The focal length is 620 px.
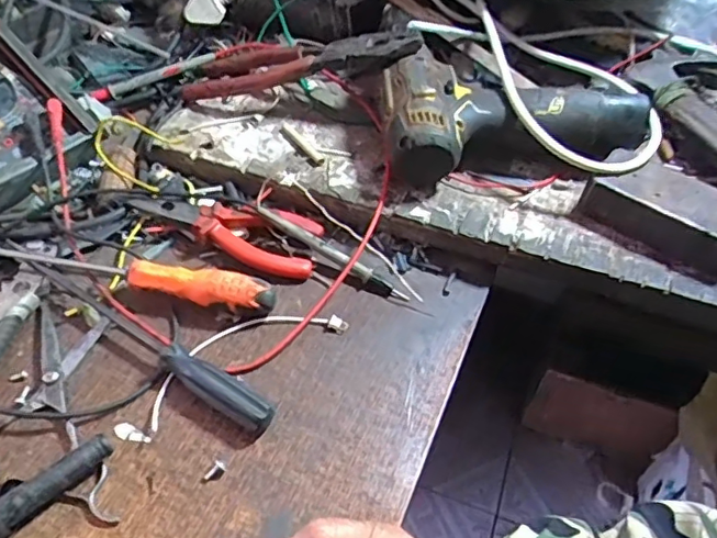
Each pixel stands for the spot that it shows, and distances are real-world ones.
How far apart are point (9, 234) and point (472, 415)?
42.09 inches

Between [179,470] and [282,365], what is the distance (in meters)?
0.087

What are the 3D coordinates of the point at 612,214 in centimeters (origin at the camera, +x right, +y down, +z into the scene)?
(18.3, -3.9, 45.1)

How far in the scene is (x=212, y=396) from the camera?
35.8cm

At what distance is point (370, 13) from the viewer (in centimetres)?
58.7

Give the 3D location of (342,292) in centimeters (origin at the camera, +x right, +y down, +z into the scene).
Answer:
(-1.2, 1.7, 43.9)

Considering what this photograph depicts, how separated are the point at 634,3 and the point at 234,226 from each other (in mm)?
410

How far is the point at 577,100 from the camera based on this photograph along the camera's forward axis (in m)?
0.465

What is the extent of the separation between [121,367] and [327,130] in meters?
0.253

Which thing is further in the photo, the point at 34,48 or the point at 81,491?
the point at 34,48

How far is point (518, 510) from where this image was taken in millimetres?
1193

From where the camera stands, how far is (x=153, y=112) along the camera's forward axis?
56.5 centimetres

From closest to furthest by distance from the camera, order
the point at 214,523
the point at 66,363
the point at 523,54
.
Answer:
1. the point at 214,523
2. the point at 66,363
3. the point at 523,54

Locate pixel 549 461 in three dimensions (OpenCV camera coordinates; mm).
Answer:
(377, 380, 1232)

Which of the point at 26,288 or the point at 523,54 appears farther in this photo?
the point at 523,54

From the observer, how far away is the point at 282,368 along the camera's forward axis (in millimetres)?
391

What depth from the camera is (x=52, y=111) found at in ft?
1.523

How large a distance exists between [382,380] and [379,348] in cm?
2.4

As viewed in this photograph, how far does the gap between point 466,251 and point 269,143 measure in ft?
0.590

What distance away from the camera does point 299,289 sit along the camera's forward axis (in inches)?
17.19

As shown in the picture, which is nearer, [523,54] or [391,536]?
[391,536]

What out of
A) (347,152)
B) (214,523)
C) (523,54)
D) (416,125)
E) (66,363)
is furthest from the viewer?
(523,54)

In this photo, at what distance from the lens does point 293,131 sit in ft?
1.675
